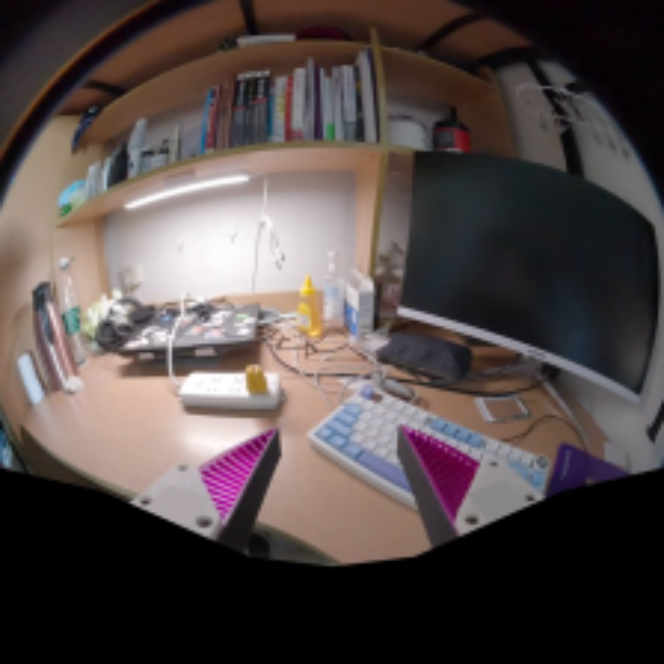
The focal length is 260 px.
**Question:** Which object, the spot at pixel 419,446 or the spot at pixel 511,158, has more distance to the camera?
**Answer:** The spot at pixel 511,158.

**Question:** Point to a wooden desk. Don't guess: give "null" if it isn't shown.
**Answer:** 149,440

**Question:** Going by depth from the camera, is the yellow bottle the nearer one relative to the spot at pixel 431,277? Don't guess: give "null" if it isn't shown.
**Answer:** No.

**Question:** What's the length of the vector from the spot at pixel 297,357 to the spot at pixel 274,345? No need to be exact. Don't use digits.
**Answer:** Eighty-six millimetres.

